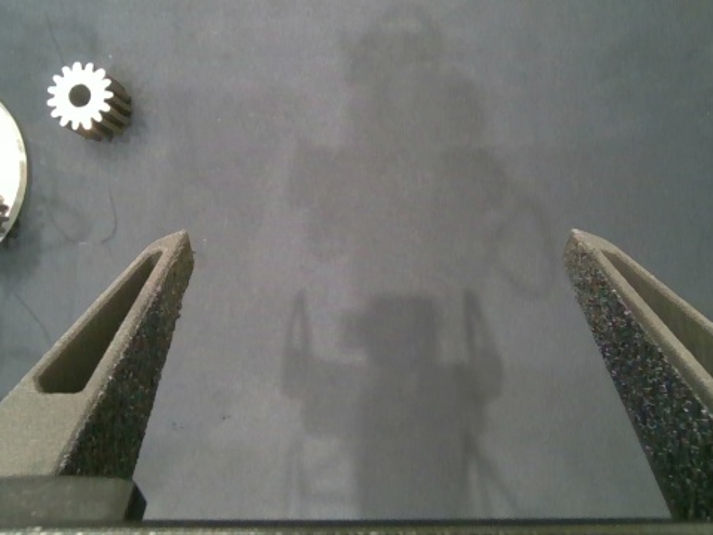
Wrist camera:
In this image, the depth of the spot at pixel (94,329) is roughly 3.5 inches.
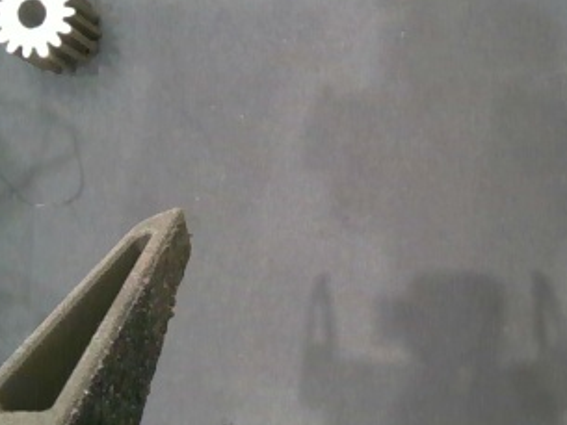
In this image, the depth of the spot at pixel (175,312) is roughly 12.1 inches.
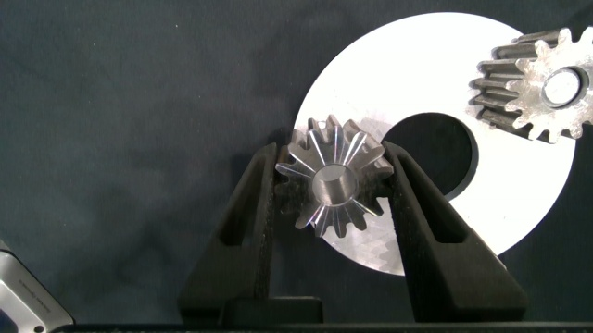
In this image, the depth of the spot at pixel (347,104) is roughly 5.6 inches.
